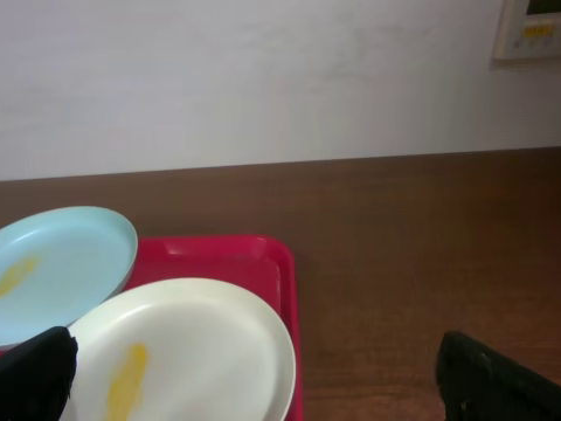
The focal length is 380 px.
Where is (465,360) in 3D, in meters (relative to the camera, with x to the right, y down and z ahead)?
(0.040, 0.033, 0.085)

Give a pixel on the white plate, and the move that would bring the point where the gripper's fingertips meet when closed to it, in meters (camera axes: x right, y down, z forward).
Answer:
[175,350], offset (-0.076, 0.076, 0.201)

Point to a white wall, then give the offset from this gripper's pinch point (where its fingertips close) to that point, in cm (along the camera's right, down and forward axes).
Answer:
(233, 70), offset (-6.3, -24.0, 45.8)

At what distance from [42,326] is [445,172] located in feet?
1.781

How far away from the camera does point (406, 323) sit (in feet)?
1.059

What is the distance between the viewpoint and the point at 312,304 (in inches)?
13.54

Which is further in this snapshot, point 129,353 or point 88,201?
point 88,201

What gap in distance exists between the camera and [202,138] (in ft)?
1.972

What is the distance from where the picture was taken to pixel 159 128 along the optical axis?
588mm

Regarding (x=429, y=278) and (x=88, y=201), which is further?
(x=88, y=201)

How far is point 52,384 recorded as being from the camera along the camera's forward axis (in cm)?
8.2

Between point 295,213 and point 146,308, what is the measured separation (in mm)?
225

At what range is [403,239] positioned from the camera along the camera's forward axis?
1.404 feet

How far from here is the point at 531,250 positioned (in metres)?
0.403

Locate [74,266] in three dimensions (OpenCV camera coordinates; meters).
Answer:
(-0.216, 0.058, 0.382)

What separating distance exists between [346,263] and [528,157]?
0.405 meters

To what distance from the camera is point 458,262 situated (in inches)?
15.38

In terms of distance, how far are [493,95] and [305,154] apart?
297 mm

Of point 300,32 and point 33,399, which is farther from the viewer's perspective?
point 300,32
